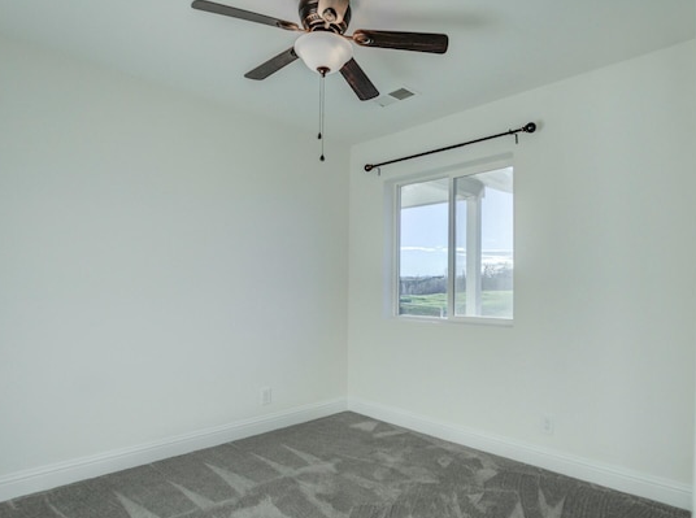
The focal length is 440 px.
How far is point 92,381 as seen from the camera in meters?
2.64

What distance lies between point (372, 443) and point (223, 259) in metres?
1.78

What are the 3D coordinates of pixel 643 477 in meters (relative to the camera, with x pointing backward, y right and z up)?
(-2.48, 1.67, -1.24)

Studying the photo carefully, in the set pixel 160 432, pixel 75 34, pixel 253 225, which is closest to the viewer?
pixel 75 34

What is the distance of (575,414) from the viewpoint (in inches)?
108

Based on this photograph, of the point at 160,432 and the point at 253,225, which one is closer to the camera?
the point at 160,432

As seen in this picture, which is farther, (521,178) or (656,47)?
(521,178)

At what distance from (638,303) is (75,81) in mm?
3572

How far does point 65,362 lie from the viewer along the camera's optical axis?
2.54 m

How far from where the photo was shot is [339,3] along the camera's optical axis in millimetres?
1803

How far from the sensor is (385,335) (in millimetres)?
3906

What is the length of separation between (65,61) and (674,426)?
13.3ft

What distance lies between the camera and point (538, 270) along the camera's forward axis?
117 inches

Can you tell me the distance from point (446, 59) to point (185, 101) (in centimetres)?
181

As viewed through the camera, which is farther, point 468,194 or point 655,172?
point 468,194

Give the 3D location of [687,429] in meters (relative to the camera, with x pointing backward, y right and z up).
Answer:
(-2.38, 1.83, -0.92)

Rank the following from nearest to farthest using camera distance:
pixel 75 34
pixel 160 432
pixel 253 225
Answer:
pixel 75 34 → pixel 160 432 → pixel 253 225

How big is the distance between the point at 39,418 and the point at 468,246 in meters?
3.11

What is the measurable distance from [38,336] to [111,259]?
596 mm

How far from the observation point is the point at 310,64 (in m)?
2.12

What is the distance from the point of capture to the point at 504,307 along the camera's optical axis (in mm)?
3233

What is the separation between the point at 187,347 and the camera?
10.1 feet

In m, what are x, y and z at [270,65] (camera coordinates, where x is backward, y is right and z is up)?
(-2.29, -0.40, 0.99)
